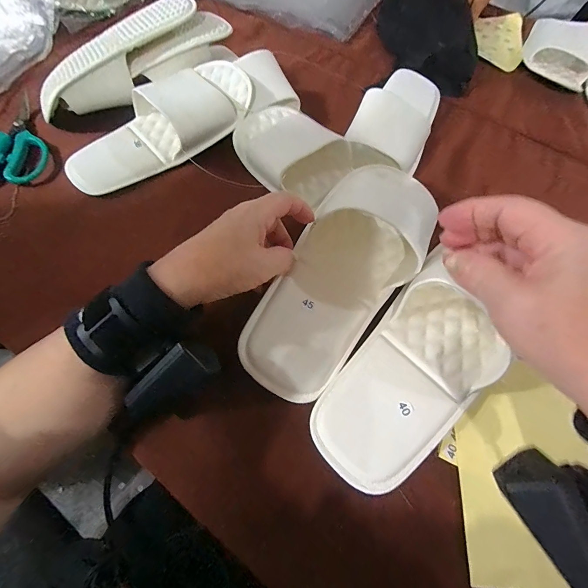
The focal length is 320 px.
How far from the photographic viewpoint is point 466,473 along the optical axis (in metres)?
0.255

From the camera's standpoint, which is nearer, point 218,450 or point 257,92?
point 218,450

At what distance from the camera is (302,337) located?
0.908ft

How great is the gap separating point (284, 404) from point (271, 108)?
34.6 centimetres

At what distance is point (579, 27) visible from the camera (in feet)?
1.748

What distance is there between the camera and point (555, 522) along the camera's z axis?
155mm

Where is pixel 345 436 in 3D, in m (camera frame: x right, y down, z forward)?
(0.041, 0.113, 0.255)

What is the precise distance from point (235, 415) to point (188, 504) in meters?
0.067

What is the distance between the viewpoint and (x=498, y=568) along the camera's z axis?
22.8 centimetres

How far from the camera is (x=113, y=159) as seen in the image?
1.214ft

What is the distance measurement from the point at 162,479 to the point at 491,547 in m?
0.244

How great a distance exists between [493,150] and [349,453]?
44.5 centimetres

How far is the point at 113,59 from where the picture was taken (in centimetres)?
38.2

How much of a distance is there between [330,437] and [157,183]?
33.5cm

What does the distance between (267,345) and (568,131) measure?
0.558 m

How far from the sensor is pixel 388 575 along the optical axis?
0.747ft

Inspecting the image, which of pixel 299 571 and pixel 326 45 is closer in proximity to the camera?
pixel 299 571

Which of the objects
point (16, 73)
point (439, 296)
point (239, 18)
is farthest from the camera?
point (239, 18)

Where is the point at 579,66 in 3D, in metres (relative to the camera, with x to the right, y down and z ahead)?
(0.483, -0.384, 0.543)

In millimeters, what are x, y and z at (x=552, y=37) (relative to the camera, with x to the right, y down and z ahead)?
(429, -426, 534)

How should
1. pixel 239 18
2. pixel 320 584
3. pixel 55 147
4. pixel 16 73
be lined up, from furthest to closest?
1. pixel 239 18
2. pixel 16 73
3. pixel 55 147
4. pixel 320 584

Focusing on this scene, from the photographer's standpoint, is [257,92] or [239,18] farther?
[239,18]

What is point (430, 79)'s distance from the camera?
1.546 ft
